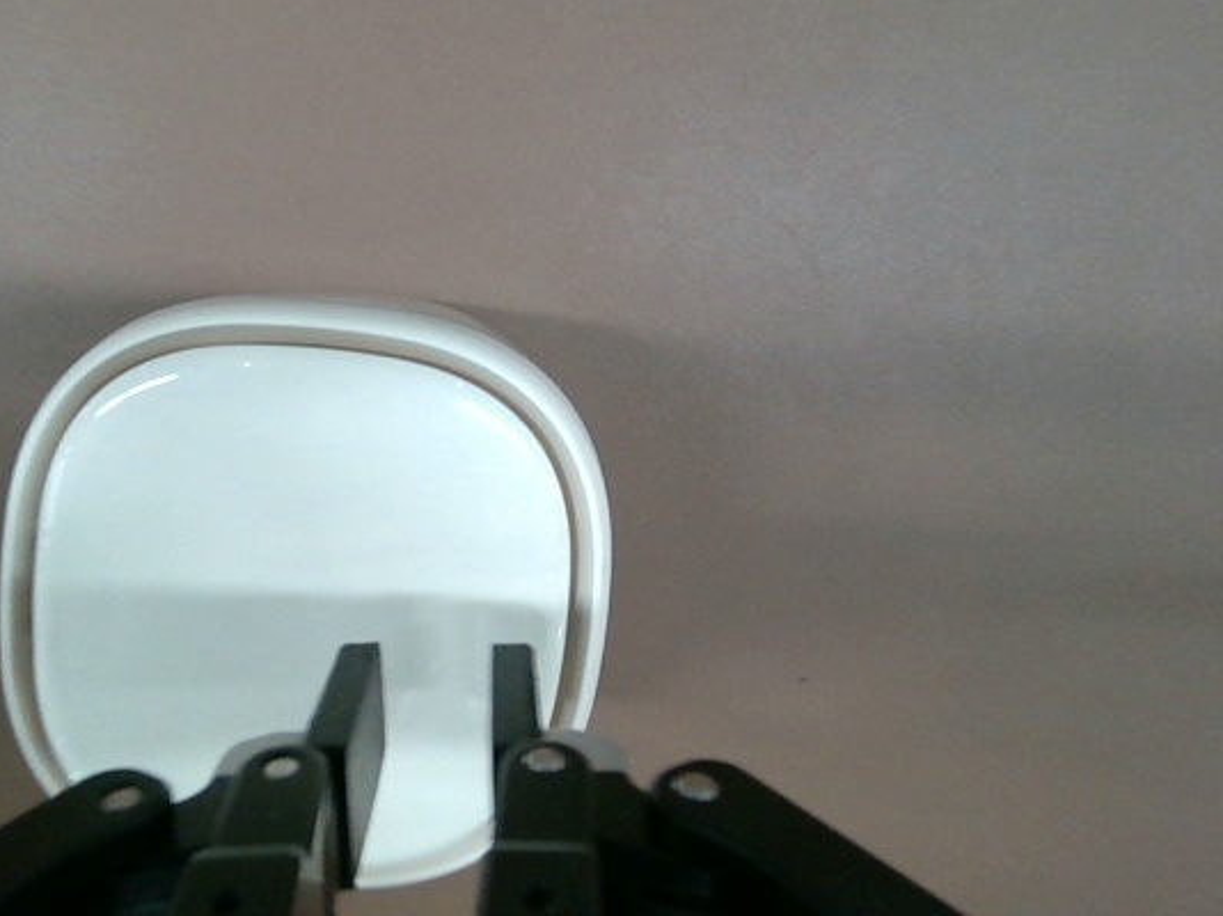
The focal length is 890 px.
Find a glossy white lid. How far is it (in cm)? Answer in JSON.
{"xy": [264, 482], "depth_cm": 18.0}
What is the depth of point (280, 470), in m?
0.179
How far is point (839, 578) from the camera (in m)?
0.333
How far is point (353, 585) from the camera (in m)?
0.184
